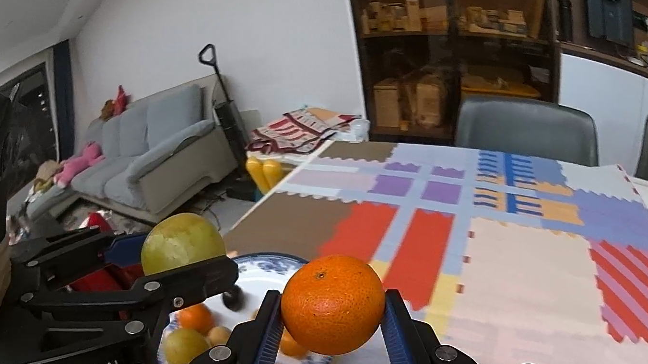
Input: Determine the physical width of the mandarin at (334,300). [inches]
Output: 1.5 inches
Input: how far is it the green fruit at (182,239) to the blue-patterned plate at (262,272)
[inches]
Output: 9.3 inches
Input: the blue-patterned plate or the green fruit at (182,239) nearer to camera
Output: The green fruit
